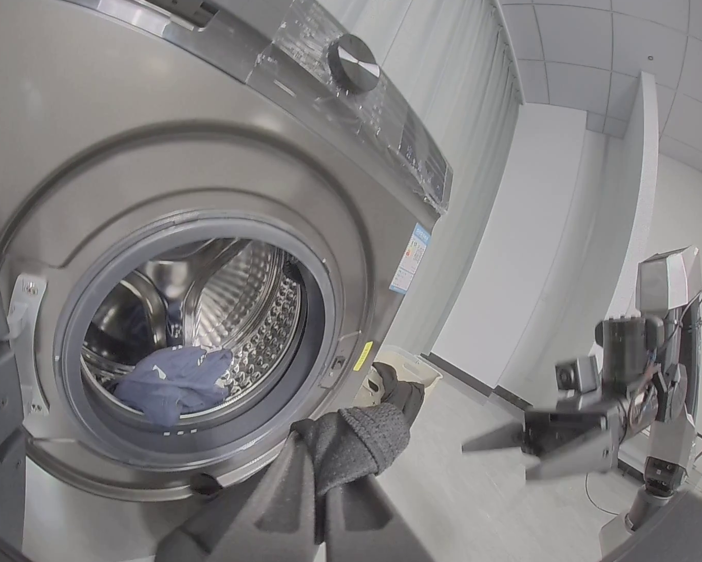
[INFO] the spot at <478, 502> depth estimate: 81.5 cm
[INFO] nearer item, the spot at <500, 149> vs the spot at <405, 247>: the spot at <405, 247>
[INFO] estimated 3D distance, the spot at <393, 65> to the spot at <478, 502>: 176.0 cm
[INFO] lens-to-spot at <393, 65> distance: 90.9 cm
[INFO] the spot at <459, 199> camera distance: 167.3 cm
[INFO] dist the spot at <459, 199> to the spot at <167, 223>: 179.4 cm
